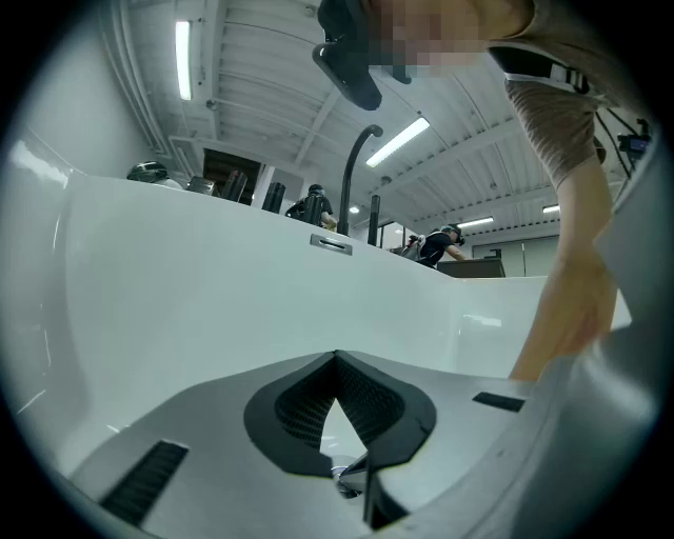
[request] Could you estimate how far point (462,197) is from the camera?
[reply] Around 2.94 metres.
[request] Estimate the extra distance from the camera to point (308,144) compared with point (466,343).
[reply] 1.65 metres, approximately.
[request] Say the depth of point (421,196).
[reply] 3.36 metres or so.
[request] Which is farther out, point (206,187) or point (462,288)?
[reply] Point (206,187) sits farther back.
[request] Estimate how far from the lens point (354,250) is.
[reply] Maybe 0.40 metres.
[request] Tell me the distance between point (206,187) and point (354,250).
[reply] Looks like 3.35 metres.
